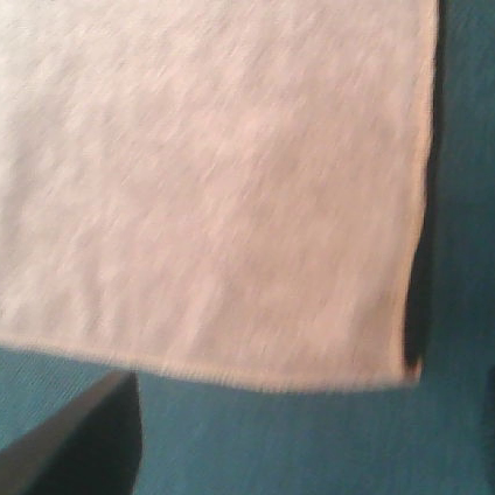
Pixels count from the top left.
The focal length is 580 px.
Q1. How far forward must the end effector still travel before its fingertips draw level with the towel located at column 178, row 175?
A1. Roughly 0.115 m

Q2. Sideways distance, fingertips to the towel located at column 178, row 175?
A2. 0.046 m left

